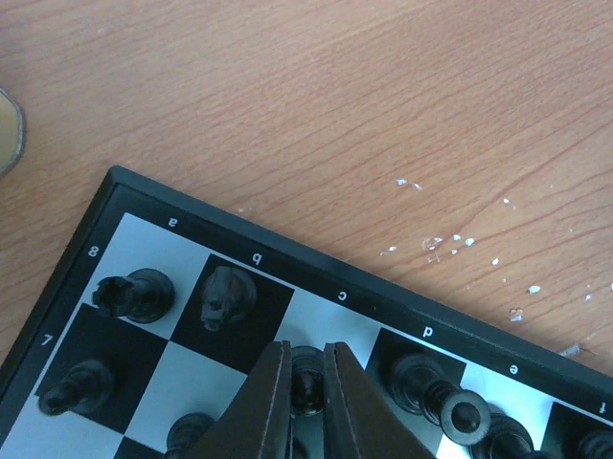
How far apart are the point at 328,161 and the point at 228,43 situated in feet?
0.221

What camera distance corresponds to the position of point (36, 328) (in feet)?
0.398

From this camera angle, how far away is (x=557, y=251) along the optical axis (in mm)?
151

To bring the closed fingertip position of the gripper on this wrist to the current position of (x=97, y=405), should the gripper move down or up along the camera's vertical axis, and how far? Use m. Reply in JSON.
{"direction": "down", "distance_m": 0.020}

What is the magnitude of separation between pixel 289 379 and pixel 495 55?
6.47 inches

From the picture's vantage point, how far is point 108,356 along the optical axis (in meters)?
0.121

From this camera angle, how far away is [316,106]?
157mm

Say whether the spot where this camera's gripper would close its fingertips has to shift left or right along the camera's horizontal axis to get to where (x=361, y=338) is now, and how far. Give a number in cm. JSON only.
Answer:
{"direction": "right", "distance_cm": 1.8}

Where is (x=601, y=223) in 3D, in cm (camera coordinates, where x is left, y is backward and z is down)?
(-12.4, -15.4, -0.3)

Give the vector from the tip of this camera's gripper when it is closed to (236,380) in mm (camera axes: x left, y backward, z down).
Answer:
(23, -26, 14)

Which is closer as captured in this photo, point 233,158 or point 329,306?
point 329,306

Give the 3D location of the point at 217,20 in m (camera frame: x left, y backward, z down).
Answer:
(0.037, -0.161, -0.091)

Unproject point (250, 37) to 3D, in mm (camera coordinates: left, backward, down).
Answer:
(23, -160, -83)

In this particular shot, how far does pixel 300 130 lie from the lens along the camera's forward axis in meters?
0.154

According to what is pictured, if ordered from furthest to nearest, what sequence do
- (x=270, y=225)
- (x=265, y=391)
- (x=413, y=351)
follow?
(x=270, y=225), (x=413, y=351), (x=265, y=391)

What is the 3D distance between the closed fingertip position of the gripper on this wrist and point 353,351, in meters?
0.034

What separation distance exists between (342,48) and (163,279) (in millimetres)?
121

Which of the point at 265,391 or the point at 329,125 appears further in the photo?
the point at 329,125

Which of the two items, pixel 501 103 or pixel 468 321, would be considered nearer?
pixel 468 321

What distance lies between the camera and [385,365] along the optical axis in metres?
0.124

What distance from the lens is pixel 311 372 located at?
0.096 metres

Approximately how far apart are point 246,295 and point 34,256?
88 mm

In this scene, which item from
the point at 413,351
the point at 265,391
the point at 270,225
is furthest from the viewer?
the point at 270,225

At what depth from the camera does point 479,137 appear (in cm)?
15.8

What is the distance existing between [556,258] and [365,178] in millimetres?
84

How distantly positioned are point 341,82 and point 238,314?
10.5 cm

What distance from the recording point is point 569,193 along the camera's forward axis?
156mm
